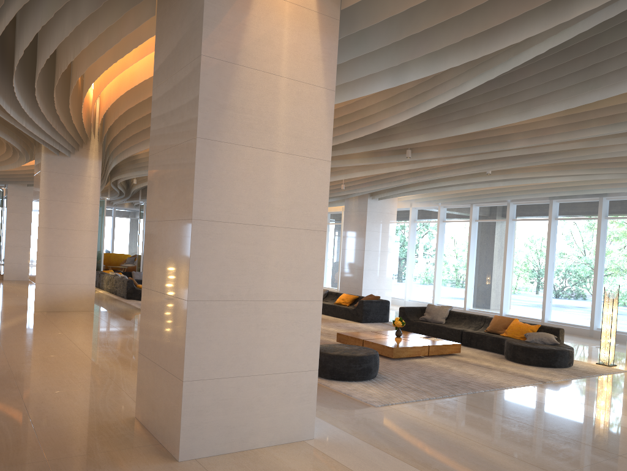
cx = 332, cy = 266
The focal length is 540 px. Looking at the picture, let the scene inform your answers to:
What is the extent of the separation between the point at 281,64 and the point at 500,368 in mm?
6174

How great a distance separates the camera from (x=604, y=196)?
13.4 meters

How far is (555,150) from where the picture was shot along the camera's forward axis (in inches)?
334

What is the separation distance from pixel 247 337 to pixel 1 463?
78.3 inches

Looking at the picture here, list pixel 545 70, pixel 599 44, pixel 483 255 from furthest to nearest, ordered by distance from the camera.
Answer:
pixel 483 255, pixel 545 70, pixel 599 44

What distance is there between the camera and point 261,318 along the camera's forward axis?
4539 mm

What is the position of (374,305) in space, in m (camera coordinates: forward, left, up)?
(13.69, -1.06, -0.96)

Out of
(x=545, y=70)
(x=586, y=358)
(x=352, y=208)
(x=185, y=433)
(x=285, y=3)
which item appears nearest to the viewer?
(x=185, y=433)

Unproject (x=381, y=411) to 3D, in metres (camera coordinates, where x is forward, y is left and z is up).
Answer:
(5.91, -0.54, -1.58)

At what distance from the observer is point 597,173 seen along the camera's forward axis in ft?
35.5

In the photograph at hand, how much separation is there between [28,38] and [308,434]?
15.7 ft

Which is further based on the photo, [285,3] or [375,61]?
[375,61]

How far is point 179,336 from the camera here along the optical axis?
4295 mm

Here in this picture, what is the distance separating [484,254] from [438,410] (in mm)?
11333

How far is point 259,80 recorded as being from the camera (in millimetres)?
4417

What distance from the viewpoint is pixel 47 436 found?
179 inches

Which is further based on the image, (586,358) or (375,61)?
(586,358)

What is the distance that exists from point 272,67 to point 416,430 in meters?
3.61

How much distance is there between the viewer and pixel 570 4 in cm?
400

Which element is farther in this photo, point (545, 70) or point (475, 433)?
point (545, 70)

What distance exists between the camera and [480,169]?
10.6 metres

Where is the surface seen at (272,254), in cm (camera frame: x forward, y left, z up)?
(457, 50, 10)

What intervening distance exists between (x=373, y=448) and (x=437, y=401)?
195 cm
